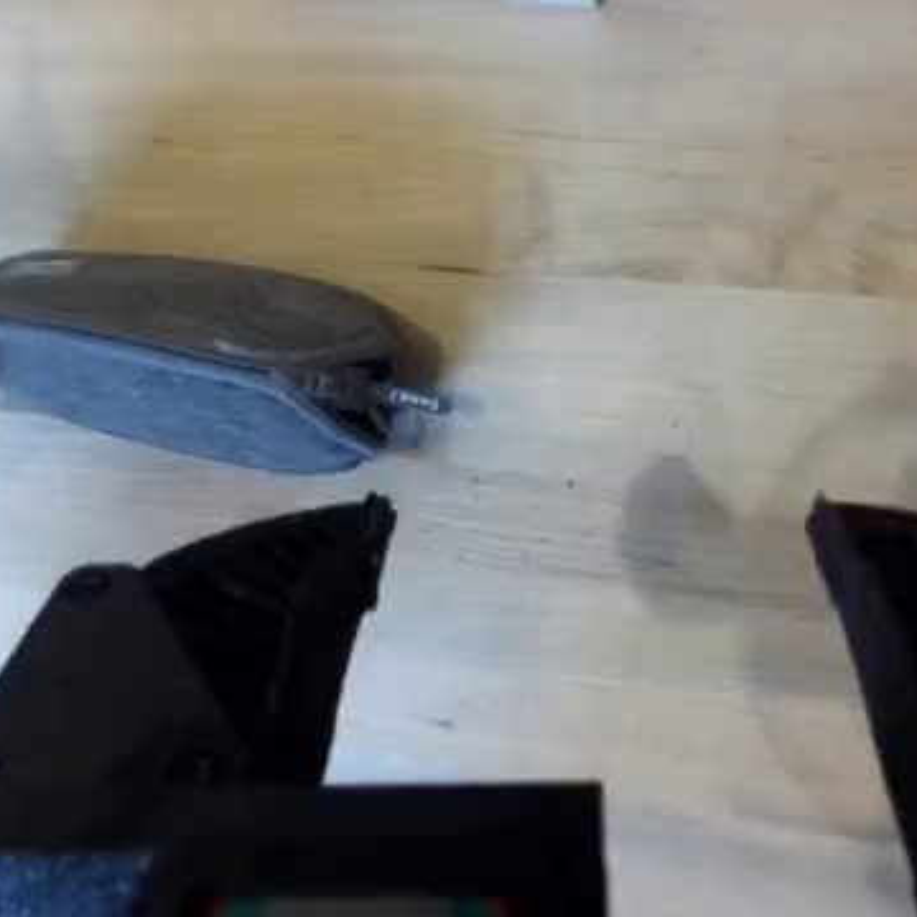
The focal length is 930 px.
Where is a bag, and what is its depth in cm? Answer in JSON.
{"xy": [149, 357], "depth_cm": 37.6}
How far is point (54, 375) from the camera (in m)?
0.40
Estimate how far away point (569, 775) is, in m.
0.42
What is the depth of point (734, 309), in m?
0.41
